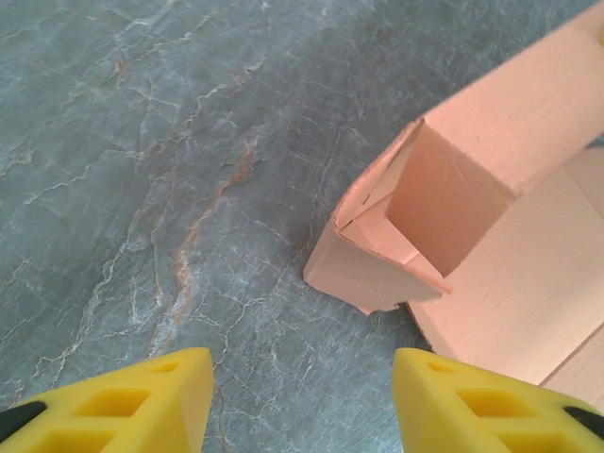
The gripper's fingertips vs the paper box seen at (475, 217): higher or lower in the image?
lower
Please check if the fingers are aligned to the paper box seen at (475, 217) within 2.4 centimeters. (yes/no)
no
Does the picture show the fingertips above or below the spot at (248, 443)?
above
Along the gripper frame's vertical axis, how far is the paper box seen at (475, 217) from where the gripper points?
2.5 centimeters up
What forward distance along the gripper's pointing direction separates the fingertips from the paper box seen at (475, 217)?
approx. 3.7 centimeters
